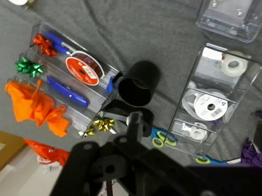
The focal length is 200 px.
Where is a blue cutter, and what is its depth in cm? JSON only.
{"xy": [67, 91], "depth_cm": 58.4}
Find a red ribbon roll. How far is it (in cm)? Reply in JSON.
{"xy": [82, 71], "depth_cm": 52.4}
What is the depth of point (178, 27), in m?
0.45
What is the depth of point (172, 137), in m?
0.64
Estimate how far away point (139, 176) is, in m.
0.10
